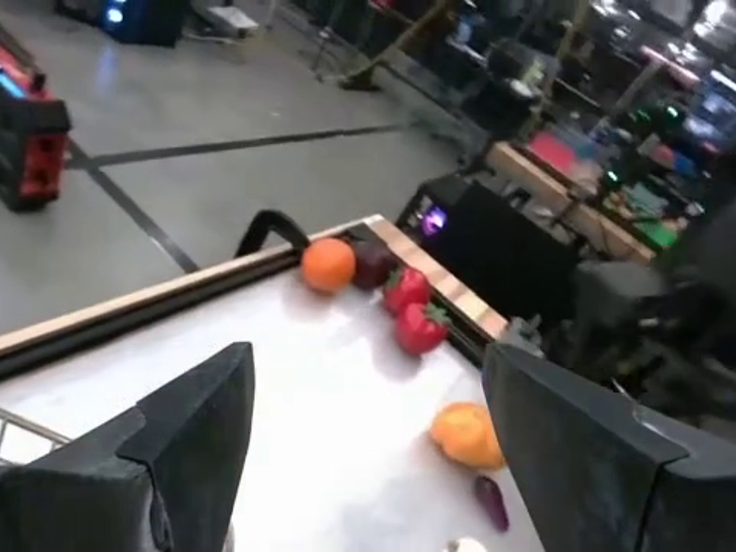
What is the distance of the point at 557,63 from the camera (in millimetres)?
3995

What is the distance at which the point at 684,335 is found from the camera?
37.9cm

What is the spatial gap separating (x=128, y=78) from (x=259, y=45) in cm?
186.8

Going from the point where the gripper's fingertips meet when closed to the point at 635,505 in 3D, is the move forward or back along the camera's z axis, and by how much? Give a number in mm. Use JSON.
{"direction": "back", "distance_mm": 46}

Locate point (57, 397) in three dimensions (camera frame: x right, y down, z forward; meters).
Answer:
(-0.262, 0.103, 0.394)

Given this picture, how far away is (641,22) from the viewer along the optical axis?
3.763 metres

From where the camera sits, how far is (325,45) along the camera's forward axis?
487.4 cm

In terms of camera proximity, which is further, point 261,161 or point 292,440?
point 261,161

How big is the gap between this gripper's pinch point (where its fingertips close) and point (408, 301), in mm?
593

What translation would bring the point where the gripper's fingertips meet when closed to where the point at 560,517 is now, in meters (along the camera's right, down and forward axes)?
(0.030, 0.018, -0.029)

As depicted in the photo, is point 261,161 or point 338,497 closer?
point 338,497

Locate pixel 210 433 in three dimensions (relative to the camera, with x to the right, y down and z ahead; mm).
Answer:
(-25, 24, 75)

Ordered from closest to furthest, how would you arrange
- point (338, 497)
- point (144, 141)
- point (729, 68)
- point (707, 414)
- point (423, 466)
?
point (707, 414), point (338, 497), point (423, 466), point (144, 141), point (729, 68)

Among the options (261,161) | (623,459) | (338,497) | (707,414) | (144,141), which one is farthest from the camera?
(261,161)

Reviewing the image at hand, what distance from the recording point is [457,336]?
2.500 feet

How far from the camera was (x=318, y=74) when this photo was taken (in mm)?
4487

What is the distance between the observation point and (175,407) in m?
0.072

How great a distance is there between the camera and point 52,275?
4.902 ft

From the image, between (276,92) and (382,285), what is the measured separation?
3286 mm

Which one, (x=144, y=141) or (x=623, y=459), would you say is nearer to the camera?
(x=623, y=459)

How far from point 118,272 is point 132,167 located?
69.5 centimetres

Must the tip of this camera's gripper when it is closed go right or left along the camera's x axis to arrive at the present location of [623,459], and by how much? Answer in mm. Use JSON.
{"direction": "right", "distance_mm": 32}

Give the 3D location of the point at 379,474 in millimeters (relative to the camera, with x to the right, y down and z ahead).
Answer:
(11, 205, 513)

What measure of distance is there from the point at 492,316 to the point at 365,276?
276mm

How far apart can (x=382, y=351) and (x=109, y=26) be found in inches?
128.72

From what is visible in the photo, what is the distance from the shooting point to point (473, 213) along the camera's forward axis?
201.9 cm

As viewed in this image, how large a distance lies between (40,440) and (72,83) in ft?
8.527
